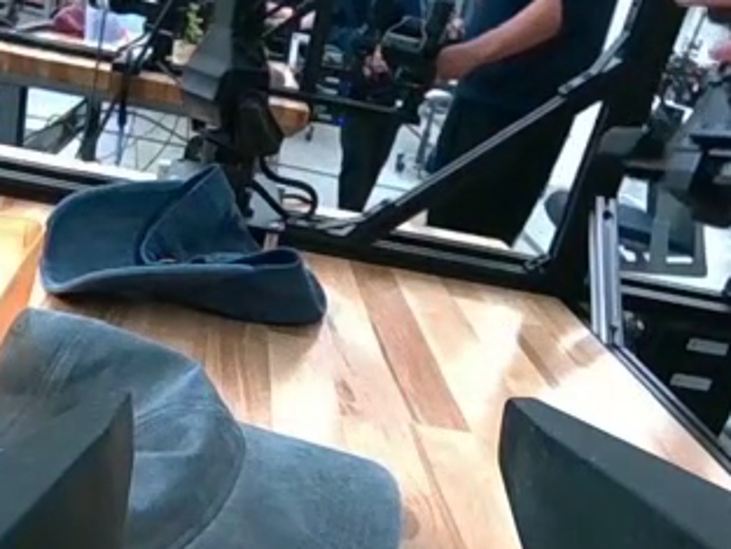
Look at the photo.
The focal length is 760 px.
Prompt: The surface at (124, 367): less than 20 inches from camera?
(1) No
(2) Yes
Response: 2

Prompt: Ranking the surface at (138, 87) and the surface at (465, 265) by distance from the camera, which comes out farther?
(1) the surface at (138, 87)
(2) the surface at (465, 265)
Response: 1

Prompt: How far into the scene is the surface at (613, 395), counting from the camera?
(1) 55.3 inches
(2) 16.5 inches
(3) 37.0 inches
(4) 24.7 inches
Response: 4

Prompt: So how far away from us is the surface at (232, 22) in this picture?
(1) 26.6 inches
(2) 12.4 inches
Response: 1

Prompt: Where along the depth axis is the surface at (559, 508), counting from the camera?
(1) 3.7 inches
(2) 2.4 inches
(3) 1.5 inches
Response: 1

